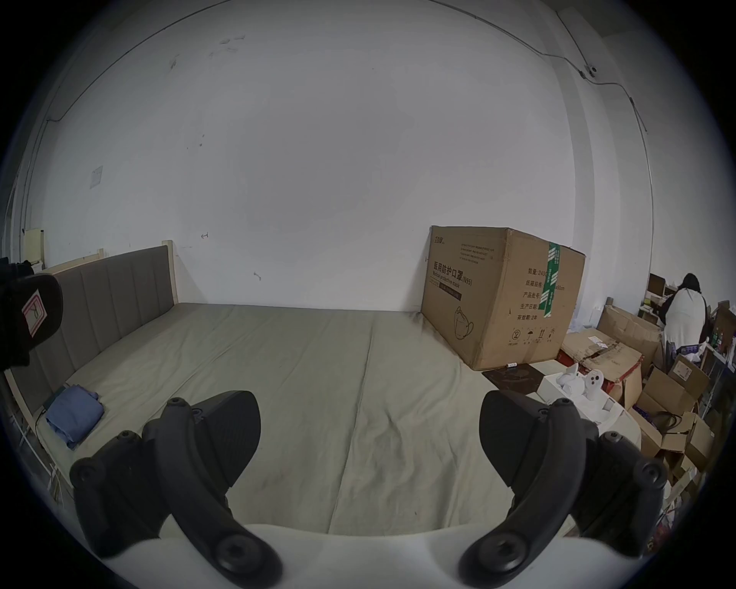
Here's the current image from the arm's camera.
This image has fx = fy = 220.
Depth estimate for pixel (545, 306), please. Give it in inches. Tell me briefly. Pixel (545, 306) sits 25.2 in from the camera.
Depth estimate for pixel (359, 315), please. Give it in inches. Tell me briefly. Pixel (359, 315) sits 43.4 in from the camera.
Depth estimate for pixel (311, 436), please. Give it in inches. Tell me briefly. Pixel (311, 436) sits 15.3 in from the camera.
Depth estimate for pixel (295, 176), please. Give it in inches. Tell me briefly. Pixel (295, 176) sits 37.6 in from the camera.
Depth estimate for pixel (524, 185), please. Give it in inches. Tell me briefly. Pixel (524, 185) sits 42.9 in from the camera.
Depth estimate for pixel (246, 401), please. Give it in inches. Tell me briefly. Pixel (246, 401) sits 3.3 in from the camera.
